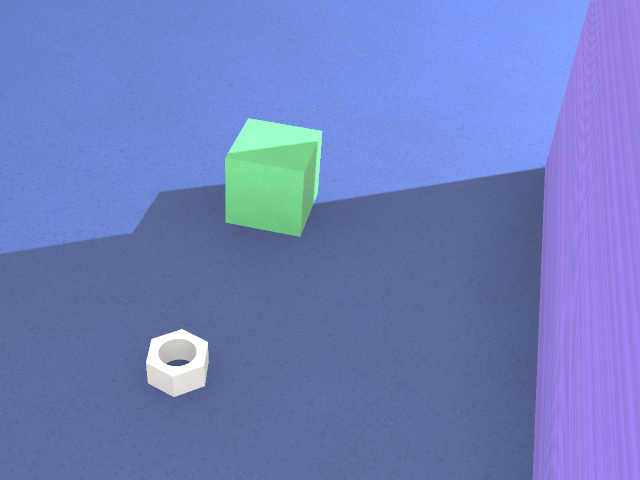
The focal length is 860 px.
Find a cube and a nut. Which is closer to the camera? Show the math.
Cube: at (272, 176), depth ≈ 34.4 cm
Nut: at (177, 350), depth ≈ 29.8 cm
Depths: 29.8 < 34.4
Closer to the camera: nut
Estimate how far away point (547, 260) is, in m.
0.337
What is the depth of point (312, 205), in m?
0.376
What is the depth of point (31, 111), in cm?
42.4
